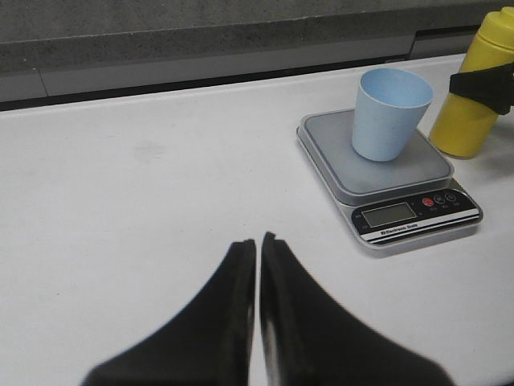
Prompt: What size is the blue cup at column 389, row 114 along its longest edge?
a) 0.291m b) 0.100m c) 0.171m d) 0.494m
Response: b

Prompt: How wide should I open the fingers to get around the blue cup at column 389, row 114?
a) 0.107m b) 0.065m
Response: b

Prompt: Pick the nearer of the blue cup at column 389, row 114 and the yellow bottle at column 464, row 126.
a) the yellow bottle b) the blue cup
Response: b

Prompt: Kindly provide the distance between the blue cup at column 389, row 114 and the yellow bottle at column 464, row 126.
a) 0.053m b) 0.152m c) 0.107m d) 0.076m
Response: b

